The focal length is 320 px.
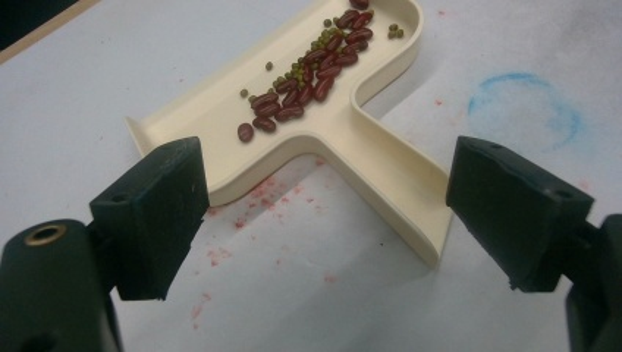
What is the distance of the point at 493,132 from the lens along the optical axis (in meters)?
0.148

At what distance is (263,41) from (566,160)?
0.191 metres

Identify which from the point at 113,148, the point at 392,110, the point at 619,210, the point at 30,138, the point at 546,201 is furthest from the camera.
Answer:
the point at 30,138

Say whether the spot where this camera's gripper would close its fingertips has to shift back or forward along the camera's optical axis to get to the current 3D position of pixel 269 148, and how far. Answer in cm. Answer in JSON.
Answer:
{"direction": "forward", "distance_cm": 4.8}

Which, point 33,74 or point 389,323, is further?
point 33,74

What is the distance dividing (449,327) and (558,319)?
0.117ft

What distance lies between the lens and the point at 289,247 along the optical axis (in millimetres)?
146

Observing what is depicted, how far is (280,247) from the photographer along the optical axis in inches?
5.78

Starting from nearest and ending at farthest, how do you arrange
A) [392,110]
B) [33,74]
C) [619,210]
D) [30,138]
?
[619,210] → [392,110] → [30,138] → [33,74]

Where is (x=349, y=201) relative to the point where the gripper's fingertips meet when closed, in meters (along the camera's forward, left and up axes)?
(0.042, -0.013, -0.017)

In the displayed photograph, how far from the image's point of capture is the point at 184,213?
0.087m

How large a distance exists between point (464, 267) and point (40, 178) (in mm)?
264

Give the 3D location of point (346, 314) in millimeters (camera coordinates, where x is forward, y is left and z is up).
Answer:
(126, -14, -55)

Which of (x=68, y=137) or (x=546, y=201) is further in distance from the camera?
(x=68, y=137)

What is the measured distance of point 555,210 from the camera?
0.065 m

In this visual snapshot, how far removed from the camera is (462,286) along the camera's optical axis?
0.394 feet

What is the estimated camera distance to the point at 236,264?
0.485 ft

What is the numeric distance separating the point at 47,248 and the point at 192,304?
0.095m

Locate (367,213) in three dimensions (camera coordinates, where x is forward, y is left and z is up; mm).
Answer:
(144, -25, -17)

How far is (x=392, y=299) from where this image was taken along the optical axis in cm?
12.4

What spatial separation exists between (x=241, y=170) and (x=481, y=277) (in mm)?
112

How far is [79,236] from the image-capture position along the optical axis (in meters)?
0.063

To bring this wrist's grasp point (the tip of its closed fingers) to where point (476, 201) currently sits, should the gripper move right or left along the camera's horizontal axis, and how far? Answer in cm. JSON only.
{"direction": "right", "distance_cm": 4.1}

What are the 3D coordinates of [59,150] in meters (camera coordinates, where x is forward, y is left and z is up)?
(0.226, 0.180, 0.019)

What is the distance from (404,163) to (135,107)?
7.56 inches

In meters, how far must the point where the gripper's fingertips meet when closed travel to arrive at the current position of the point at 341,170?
0.047
